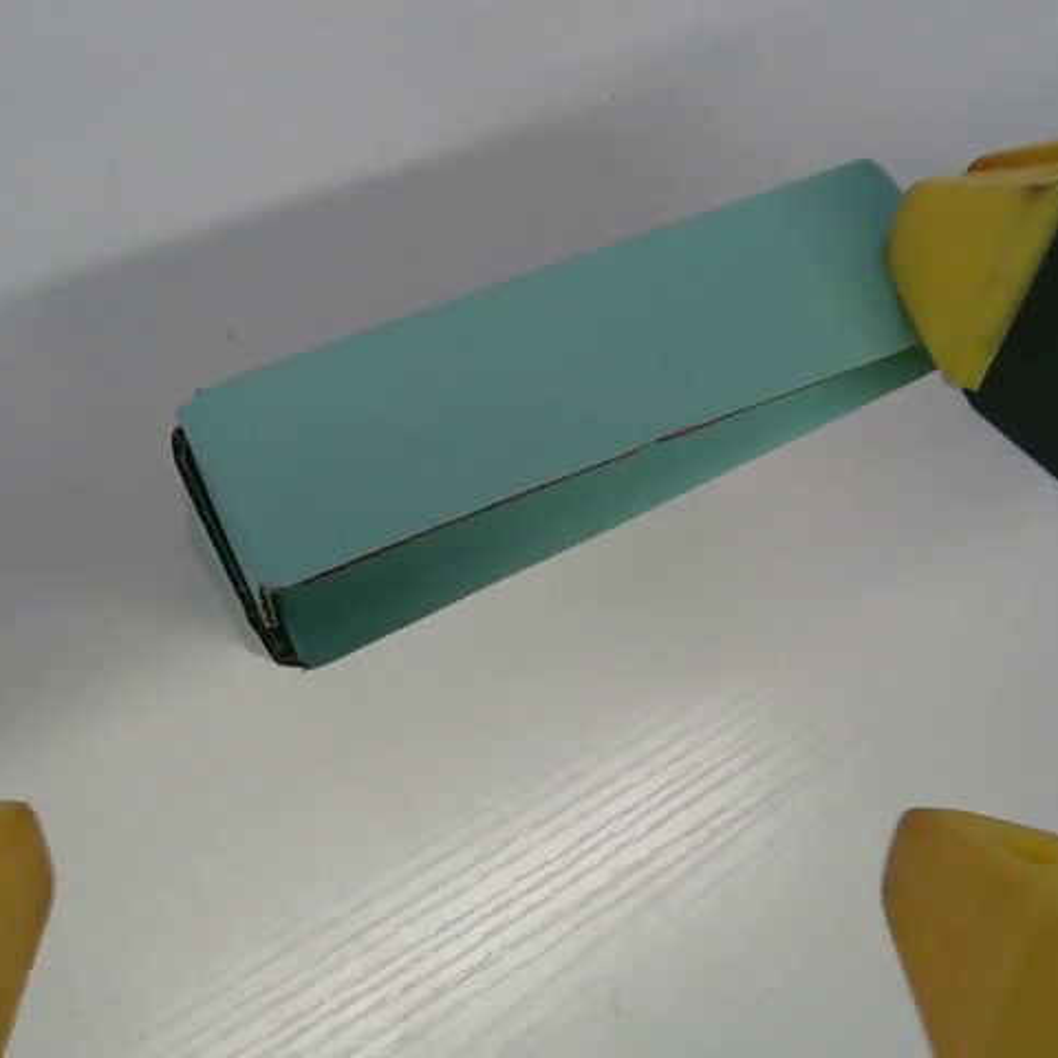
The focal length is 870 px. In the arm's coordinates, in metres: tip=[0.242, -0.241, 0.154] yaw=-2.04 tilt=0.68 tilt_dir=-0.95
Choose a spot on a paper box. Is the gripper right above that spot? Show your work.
Paper box: pixel (543, 430)
Going straight down, the gripper lands at: (293, 730)
Offset right in the image: about 0.025 m
Offset up in the image: about 0.057 m
Image right, in the arm's axes = (cos(yaw), sin(yaw)) = (cos(-2.04), sin(-2.04)) = (-0.452, -0.892)
Image up, in the arm's axes = (-sin(yaw), cos(yaw)) = (0.892, -0.452)
Move = offset right * image right + offset up * image up = 0.025 * (-0.452, -0.892) + 0.057 * (0.892, -0.452) = (0.040, -0.048) m
New position = tip + move = (0.242, -0.241) + (0.040, -0.048) = (0.282, -0.289) m
Distance to move = sqrt(0.040^2 + (-0.048)^2) = 0.062 m
Lined up (within 0.02 m)? 0.062 >= 0.02, so no
